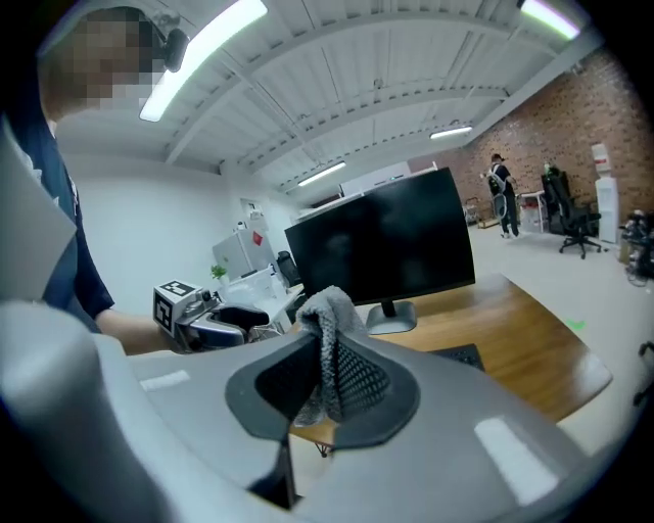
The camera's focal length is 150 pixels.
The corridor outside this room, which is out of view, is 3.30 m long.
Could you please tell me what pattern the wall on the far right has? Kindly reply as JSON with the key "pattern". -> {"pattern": "brick"}
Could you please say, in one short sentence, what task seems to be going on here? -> A gripper is holding a grey cloth near a monitor and desk, seemingly to wipe something.
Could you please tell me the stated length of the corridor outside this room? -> 3.30 m
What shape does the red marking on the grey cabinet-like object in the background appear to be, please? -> A diamond shape
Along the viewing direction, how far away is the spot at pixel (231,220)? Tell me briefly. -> Looks like 7.1 feet.
